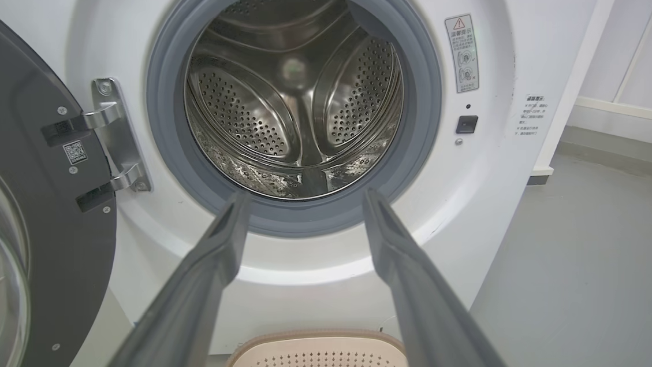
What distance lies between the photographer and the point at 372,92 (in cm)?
76.4

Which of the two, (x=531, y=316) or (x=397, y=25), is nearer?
(x=397, y=25)

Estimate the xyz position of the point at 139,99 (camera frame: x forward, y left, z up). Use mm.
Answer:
(304, 209, 94)

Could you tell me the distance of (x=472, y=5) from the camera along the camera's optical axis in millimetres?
282

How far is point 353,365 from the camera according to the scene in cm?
49.4

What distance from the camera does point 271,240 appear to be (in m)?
0.424

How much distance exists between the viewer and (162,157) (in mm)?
340

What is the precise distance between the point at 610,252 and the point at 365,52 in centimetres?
90.3

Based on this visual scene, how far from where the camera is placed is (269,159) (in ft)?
2.653

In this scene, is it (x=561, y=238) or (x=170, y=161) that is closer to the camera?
(x=170, y=161)

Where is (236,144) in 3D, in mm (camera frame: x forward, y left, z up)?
(755, 242, 106)

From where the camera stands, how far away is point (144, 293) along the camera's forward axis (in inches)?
17.12

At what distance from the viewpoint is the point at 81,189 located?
0.271 m

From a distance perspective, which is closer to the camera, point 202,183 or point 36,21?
point 36,21

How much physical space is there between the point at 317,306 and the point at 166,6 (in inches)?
18.12

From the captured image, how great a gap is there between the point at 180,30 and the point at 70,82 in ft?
0.423

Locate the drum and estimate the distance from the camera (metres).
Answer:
(297,91), 0.754 metres

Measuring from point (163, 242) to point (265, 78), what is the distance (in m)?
0.494
